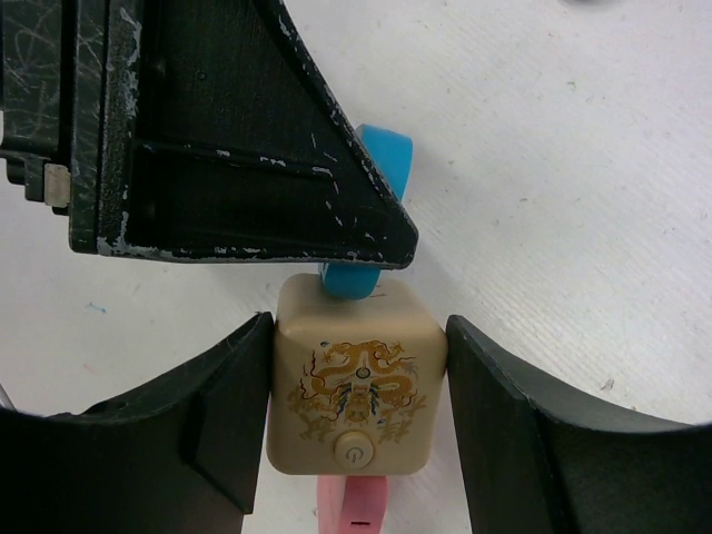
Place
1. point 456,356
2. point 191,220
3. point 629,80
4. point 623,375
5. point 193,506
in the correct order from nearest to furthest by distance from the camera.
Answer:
point 193,506 → point 191,220 → point 456,356 → point 623,375 → point 629,80

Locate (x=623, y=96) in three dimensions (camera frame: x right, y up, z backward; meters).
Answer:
(0.139, 0.095, -0.232)

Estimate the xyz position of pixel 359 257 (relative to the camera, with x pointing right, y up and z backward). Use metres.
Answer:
(-0.001, 0.005, -0.123)

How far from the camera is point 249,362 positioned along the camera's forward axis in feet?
0.360

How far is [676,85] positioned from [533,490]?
9.78 inches

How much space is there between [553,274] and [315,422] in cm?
15.1

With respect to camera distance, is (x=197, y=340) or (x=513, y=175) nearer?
(x=513, y=175)

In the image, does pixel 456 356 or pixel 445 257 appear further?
pixel 445 257

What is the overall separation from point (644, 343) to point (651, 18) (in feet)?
0.576

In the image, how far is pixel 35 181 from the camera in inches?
3.55

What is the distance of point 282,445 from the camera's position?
13.7 centimetres

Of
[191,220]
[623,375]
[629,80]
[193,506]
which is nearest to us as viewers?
[193,506]

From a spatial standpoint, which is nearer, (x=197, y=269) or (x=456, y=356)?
(x=456, y=356)

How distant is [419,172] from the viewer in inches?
9.75

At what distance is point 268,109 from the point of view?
0.352 ft

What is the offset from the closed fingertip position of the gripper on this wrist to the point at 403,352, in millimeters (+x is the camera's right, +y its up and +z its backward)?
(13, -5, 18)

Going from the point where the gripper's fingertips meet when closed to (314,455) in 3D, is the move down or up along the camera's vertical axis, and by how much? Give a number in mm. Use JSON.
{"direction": "down", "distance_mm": 40}

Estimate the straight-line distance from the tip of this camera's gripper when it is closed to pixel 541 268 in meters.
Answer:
0.122

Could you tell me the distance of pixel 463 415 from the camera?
11.7 centimetres

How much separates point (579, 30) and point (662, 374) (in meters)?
0.189

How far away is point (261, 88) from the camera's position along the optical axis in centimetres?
10.6

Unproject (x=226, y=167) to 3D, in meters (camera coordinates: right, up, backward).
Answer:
(-0.034, 0.026, -0.107)

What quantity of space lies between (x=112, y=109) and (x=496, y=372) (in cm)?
9.7

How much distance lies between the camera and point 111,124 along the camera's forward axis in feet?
0.292

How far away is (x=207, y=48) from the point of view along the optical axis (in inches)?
3.88

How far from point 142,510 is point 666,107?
279 mm

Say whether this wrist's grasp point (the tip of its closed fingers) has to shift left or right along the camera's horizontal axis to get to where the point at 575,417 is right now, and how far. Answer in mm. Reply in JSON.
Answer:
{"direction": "right", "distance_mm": 33}
